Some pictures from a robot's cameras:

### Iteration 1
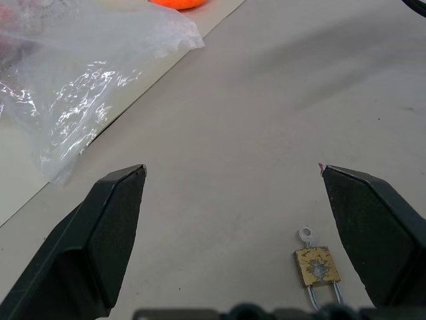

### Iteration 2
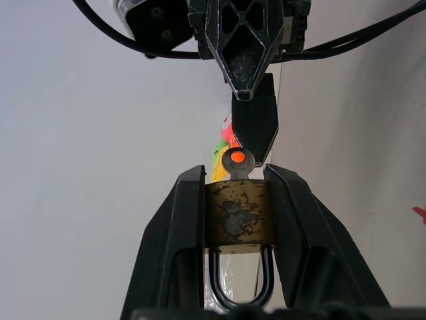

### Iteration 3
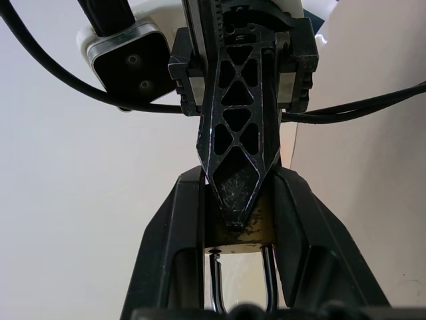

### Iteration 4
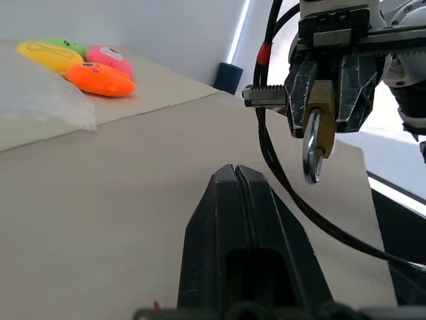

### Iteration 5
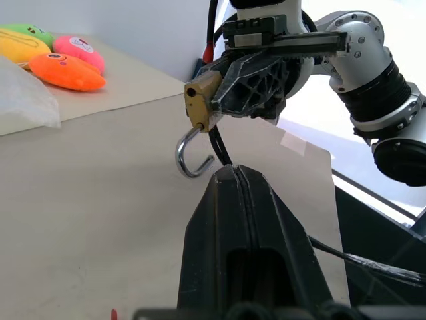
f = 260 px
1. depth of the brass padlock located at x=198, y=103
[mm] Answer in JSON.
{"estimate_mm": 122}
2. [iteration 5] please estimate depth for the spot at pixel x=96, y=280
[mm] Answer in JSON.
{"estimate_mm": 181}
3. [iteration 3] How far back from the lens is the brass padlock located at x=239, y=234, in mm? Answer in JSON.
{"estimate_mm": 78}
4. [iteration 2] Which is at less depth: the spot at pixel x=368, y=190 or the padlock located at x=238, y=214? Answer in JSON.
{"estimate": "padlock located at x=238, y=214"}
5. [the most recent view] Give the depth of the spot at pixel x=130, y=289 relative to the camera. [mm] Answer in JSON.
{"estimate_mm": 187}
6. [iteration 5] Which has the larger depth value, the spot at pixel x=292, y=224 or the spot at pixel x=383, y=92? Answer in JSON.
{"estimate": "spot at pixel x=383, y=92"}
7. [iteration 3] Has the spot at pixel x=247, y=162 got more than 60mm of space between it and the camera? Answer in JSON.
{"estimate": true}
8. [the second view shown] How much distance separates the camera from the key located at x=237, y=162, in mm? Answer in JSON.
{"estimate_mm": 106}
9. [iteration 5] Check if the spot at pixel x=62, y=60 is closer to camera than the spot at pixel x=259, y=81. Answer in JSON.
{"estimate": false}
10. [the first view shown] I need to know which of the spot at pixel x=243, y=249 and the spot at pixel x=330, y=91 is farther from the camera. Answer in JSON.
{"estimate": "spot at pixel x=330, y=91"}
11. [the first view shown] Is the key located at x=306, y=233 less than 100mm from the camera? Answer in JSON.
{"estimate": false}
